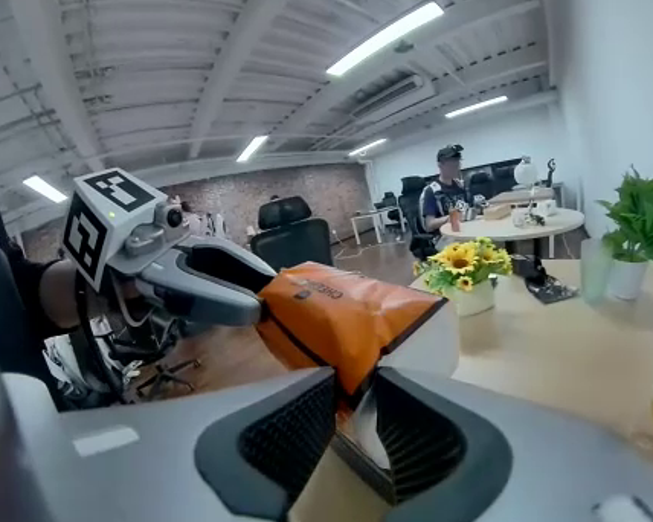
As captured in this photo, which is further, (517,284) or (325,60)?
(325,60)

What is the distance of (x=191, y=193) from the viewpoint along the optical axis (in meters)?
4.439

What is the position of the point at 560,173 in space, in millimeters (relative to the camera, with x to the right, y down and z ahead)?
(4637, -1785, 3017)

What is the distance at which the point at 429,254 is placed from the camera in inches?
79.83

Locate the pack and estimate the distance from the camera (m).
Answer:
(330, 315), 0.120 m

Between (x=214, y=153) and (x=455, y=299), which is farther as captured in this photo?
(x=214, y=153)

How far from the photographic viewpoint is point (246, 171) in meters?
4.830

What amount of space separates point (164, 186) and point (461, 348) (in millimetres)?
5383

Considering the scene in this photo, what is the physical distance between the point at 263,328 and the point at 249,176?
5575 millimetres

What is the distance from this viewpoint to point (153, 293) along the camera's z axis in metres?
0.164

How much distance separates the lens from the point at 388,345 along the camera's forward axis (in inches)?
4.13

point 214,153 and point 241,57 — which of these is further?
point 214,153

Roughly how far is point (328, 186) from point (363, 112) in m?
2.188

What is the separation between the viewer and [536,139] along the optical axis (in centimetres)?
319.5

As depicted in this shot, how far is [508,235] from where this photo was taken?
96.7cm

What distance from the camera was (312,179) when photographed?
563.2 cm

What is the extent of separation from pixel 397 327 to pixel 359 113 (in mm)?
4846

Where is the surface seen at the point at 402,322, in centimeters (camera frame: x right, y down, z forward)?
(3.8, 3.2, 11.1)
